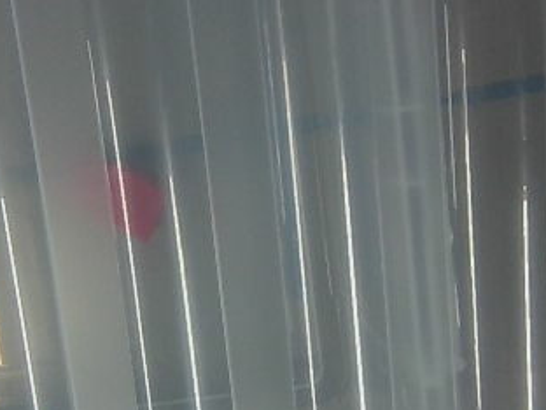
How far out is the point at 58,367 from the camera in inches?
12.15

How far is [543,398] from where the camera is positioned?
0.309 meters

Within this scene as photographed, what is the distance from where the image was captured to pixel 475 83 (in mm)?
291

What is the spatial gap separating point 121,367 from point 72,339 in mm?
22

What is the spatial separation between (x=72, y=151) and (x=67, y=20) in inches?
1.82

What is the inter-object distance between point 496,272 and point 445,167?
0.044 meters

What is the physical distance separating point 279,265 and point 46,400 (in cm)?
10.5

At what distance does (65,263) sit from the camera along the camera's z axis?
302 mm

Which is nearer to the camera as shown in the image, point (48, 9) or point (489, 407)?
point (48, 9)

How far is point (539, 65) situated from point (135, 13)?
144mm

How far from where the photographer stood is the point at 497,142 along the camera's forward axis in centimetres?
29.4

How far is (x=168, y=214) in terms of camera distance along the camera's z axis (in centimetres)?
29.9

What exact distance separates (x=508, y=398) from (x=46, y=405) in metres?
0.179

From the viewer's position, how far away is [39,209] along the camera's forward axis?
0.299 metres

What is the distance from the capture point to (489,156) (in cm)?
29.5

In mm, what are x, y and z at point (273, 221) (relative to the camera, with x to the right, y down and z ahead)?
(0, 6, 300)

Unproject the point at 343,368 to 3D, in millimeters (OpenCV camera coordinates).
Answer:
(27, 63, 309)

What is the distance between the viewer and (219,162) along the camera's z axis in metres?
0.296

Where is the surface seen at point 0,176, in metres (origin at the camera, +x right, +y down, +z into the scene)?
(-0.100, -0.011, 0.297)
